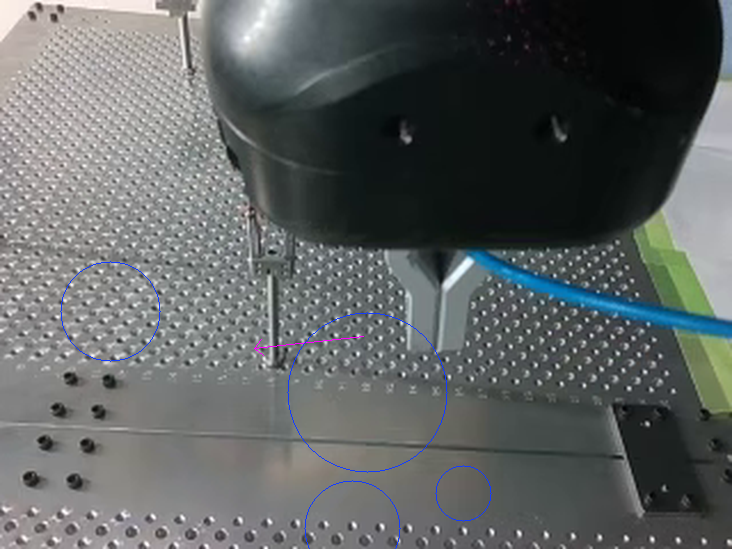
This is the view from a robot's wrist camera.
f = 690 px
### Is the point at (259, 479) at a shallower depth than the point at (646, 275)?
Yes.

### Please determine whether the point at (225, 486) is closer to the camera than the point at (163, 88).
Yes.

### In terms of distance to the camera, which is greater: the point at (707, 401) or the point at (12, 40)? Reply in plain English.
Probably the point at (12, 40).

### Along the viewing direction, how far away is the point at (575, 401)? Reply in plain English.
About 23.3 inches from the camera.

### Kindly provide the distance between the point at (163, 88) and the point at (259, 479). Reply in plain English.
Somewhere around 22.8 inches.

